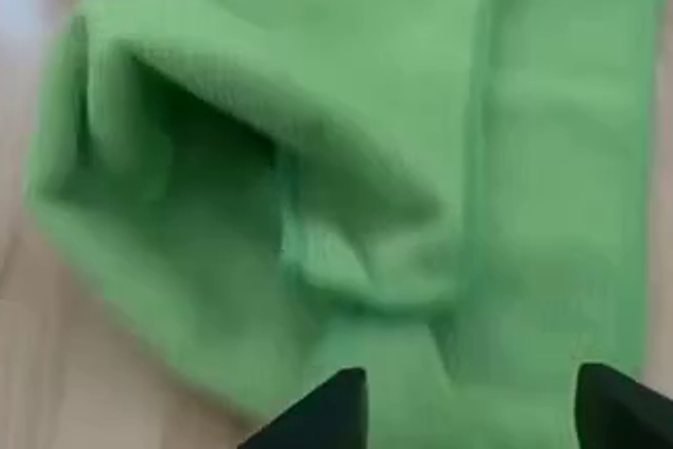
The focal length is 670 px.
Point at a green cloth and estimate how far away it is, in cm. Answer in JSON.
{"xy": [335, 183], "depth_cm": 15.0}
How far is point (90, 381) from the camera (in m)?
0.15
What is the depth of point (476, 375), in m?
0.15
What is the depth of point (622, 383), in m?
0.10
